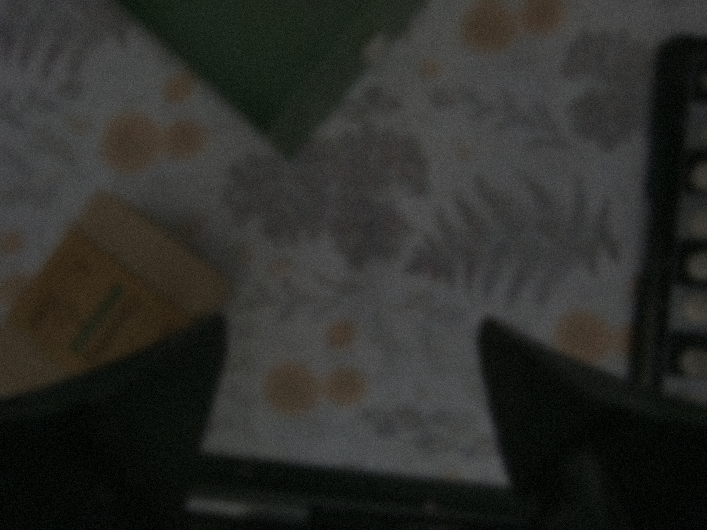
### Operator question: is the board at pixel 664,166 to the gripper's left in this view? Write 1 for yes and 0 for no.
0

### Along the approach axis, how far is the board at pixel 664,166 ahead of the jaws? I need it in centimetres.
16.6

